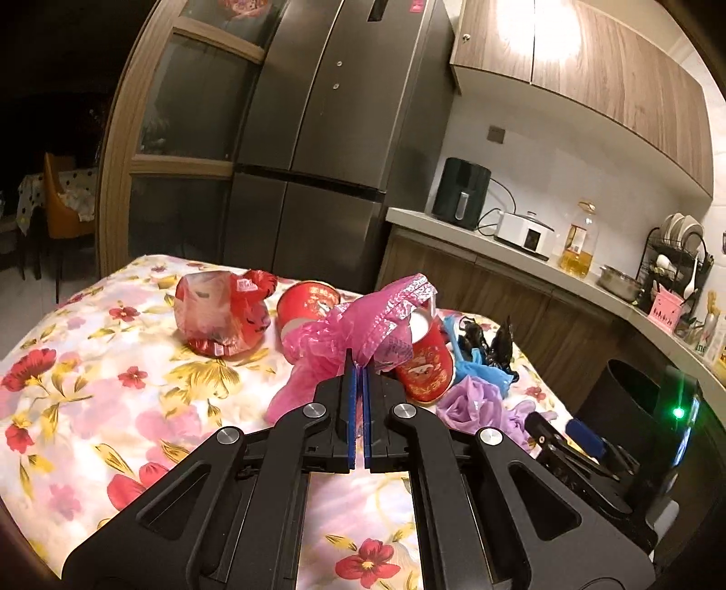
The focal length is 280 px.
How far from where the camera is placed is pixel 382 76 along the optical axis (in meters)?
0.69

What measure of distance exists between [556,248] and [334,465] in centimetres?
149.3

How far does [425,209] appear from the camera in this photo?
1.38 metres

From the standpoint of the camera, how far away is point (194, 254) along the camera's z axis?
1.14 metres

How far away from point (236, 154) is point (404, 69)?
0.81m

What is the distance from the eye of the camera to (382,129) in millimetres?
747

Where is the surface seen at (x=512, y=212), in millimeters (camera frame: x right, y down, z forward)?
(764, -381, 1191)

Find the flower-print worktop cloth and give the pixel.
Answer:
(114, 390)

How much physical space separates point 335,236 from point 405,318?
0.81 m

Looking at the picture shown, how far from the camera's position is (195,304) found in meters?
0.23

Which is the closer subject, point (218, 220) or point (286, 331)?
point (286, 331)

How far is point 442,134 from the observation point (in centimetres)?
121.4

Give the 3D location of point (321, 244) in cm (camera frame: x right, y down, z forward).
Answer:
(-13.2, -15.2, 93.0)

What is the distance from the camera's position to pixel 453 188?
3.543 feet

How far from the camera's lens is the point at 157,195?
32.72 inches

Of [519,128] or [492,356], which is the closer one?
[492,356]

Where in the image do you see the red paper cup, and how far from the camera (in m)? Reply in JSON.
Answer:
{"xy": [424, 359], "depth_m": 0.236}

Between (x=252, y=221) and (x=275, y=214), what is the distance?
0.14m

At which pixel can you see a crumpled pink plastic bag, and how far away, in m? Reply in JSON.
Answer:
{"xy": [359, 325], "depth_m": 0.123}
